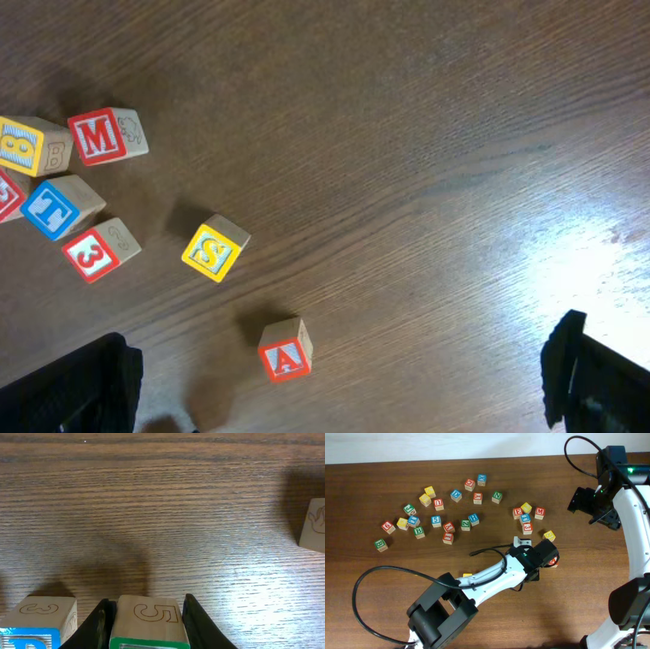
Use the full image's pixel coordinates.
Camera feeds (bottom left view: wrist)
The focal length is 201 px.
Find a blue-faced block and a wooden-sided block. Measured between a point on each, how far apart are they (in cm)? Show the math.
Blue-faced block: at (37, 616), depth ≈ 9.8 cm
Wooden-sided block: at (321, 520), depth ≈ 10.7 cm
Gap across the image ≈ 15.6 cm
Depth gap = 10.7 − 9.8 = 0.9 cm
Total distance = √(gap across the image² + depth gap²) = √(15.6² + 0.9²) = 15.6 cm
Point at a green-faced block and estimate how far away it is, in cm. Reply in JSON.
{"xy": [145, 621], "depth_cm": 8.4}
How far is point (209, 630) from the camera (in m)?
0.065
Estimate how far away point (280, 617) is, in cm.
13.0
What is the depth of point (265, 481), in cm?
11.4
